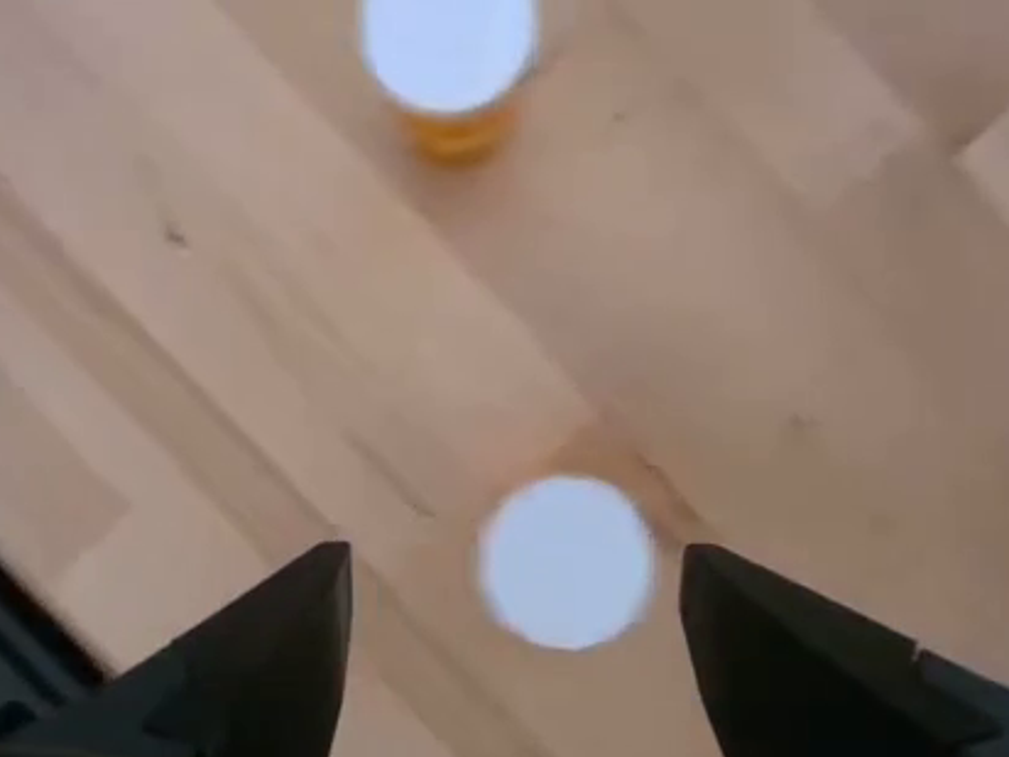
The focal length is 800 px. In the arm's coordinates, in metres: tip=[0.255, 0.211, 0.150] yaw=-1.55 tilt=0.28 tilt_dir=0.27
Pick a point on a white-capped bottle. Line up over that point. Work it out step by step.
White-capped bottle: pixel (566, 564)
Spot straight below the gripper: (519, 452)
Gap right in the image ≈ 0.013 m
Gap up in the image ≈ -0.022 m
Image right, in the arm's axes = (cos(yaw), sin(yaw)) = (cos(-1.55), sin(-1.55)) = (0.021, -1.000)
Image up, in the arm's axes = (-sin(yaw), cos(yaw)) = (1.000, 0.021)
Move = gap right × image right + gap up × image up = 0.013 × (0.021, -1.000) + (-0.022) × (1.000, 0.021) = (-0.022, -0.013) m
Target = tip + move = (0.255, 0.211) + (-0.022, -0.013) = (0.233, 0.198) m
Distance to move = √((-0.022)² + (-0.013)²) = 0.026 m
Lined up to begin with (within 0.02 m)? 0.026 ≥ 0.02, so no
